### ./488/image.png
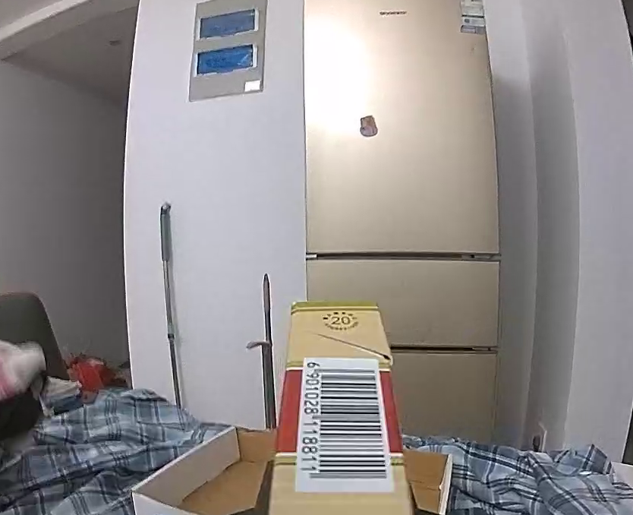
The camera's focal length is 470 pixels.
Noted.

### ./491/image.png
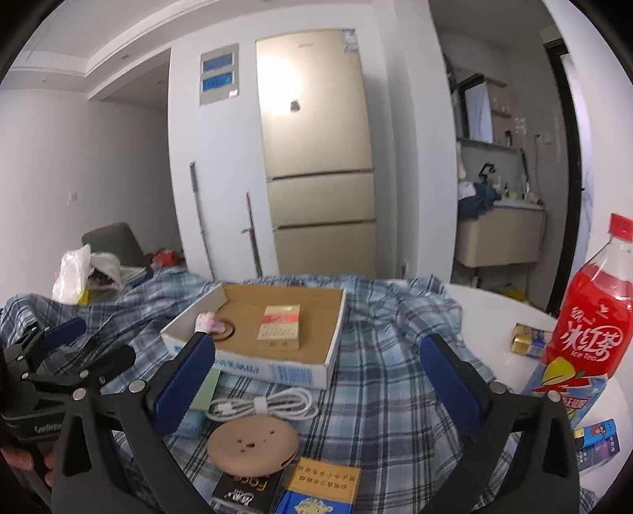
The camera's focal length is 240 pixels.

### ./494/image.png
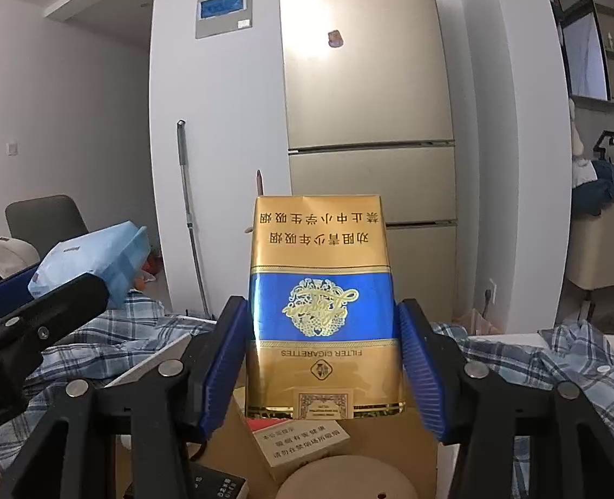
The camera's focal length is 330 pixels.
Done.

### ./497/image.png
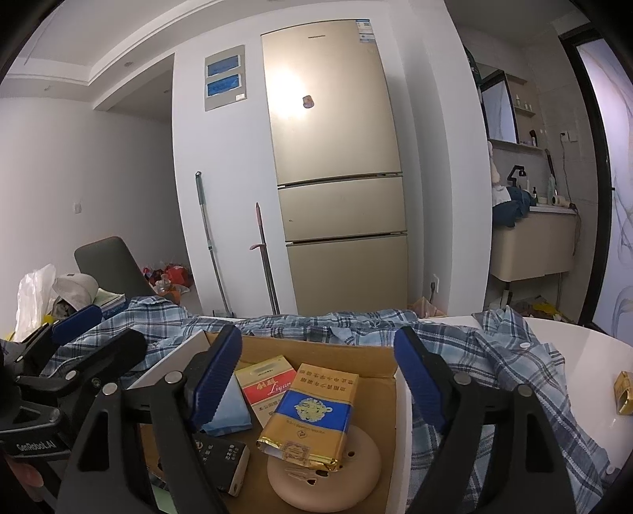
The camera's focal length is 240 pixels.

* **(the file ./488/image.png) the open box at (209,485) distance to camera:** 0.4 m
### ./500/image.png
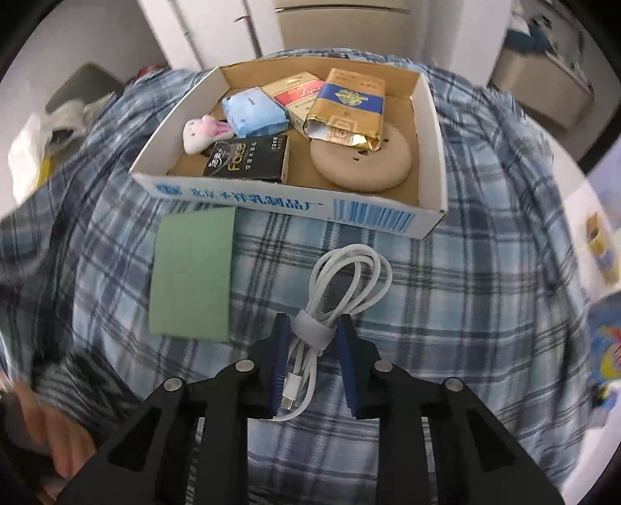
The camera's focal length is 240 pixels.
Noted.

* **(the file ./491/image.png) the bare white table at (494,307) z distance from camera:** 0.4 m
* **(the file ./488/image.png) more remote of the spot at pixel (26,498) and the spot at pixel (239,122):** the spot at pixel (239,122)
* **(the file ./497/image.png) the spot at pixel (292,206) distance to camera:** 1.0 m
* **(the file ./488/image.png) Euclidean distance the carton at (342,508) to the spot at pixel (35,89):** 3.7 m
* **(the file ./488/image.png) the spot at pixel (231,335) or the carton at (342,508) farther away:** the spot at pixel (231,335)
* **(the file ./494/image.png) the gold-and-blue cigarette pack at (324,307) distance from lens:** 0.1 m
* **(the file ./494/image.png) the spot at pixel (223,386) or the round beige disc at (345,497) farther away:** the round beige disc at (345,497)
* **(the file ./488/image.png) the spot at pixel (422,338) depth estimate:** 1.2 m
